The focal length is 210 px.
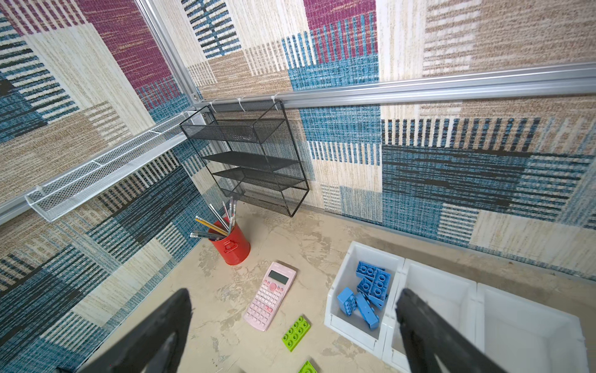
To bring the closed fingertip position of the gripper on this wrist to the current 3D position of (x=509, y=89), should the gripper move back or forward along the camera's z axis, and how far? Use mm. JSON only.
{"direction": "forward", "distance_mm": 210}

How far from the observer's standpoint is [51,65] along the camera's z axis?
0.49 meters

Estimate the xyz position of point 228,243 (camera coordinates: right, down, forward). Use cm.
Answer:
(-19.4, 16.3, 61.6)

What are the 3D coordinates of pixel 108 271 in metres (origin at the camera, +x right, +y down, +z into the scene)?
(-0.569, 0.251, 0.639)

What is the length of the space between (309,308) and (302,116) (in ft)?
1.52

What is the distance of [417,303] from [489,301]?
0.46 meters

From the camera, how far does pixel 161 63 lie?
0.67m

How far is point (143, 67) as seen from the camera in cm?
63.7

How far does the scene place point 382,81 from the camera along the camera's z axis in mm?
419

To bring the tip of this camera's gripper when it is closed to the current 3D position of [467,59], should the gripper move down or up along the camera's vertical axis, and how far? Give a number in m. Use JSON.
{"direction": "up", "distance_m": 0.236}

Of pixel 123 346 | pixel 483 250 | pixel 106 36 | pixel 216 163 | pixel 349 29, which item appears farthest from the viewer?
pixel 216 163

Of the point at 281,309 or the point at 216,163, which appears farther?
the point at 216,163

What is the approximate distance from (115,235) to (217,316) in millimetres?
395

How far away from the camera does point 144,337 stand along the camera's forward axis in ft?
0.22

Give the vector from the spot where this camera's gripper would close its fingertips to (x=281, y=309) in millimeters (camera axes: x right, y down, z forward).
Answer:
(-33, 245, 434)

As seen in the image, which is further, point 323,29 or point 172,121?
point 172,121

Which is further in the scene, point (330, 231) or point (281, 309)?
point (330, 231)

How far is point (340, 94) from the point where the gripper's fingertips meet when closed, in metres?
0.42

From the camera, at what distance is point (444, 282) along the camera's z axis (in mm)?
422

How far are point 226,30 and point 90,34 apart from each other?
349mm

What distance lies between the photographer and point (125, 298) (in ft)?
2.26

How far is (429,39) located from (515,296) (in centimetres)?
43.4

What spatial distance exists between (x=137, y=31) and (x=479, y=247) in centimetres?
108.6

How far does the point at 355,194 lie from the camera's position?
64.6 centimetres

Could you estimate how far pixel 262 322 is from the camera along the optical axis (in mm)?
507

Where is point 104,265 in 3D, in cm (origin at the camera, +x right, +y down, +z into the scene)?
(-57.3, 23.1, 63.0)

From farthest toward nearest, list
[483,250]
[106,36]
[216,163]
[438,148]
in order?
[216,163] → [106,36] → [483,250] → [438,148]
